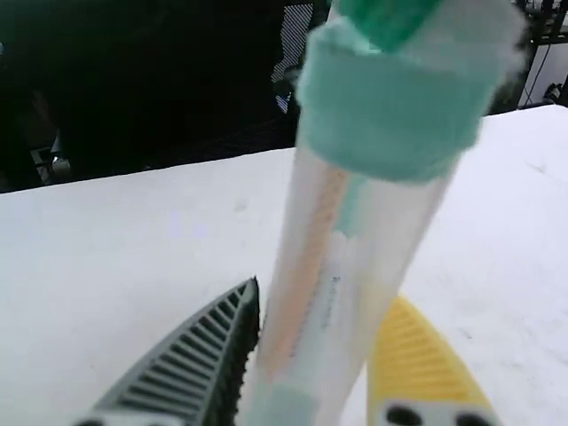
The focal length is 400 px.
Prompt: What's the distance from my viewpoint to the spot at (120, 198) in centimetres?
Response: 40.8

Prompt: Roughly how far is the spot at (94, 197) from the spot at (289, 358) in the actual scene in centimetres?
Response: 35.2

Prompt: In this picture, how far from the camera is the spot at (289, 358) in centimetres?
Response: 12.2

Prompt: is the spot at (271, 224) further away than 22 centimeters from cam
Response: Yes

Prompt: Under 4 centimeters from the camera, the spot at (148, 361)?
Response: No

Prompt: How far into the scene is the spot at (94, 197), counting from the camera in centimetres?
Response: 40.9

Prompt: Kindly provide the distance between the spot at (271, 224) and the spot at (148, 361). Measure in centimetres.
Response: 28.6

